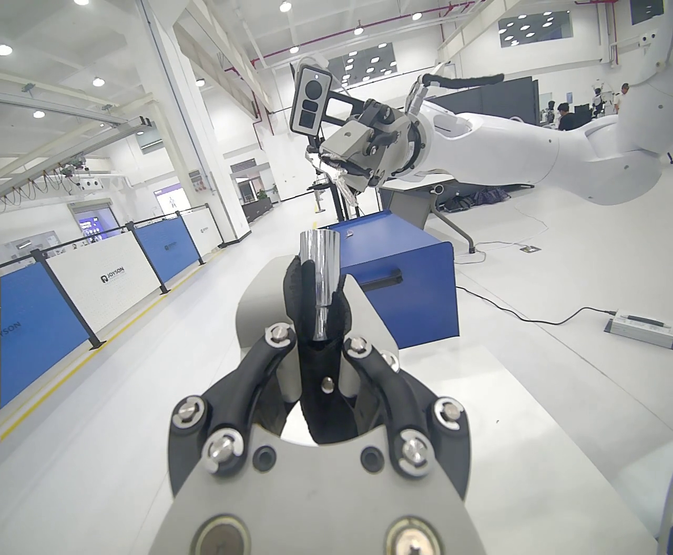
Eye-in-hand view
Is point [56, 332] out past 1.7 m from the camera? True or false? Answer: True.
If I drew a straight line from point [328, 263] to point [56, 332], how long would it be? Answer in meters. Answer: Roughly 3.532 m.
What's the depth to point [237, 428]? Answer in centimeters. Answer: Roughly 6.5 cm.
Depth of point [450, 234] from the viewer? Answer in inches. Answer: Roughly 119.3 in.
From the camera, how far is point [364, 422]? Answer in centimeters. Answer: Roughly 8.5 cm.
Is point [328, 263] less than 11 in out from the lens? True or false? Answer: True.
